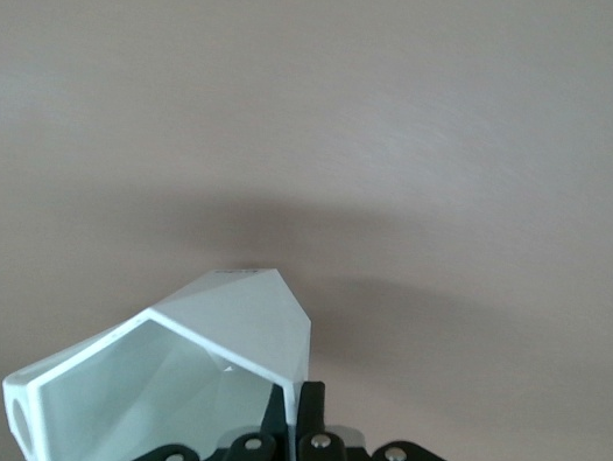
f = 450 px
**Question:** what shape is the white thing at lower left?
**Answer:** It's an angular, faceted hollow shape with flat sides and an open face.

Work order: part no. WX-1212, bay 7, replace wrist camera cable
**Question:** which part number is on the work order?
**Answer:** The part number is WX-1212.

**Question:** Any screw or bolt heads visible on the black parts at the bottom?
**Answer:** Yes, there are several round metallic heads on the black parts.

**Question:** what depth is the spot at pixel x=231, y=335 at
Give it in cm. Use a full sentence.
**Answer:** The spot at pixel x=231, y=335 has a depth from the camera of 15 cm.

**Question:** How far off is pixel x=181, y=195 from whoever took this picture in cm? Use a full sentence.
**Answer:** The camera depth at pixel x=181, y=195 is 29 cm.

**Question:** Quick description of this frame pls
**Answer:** A white faceted hollow object sits at the lower left beside black bolted parts along the bottom edge, against a plain beige surface with soft shadows.

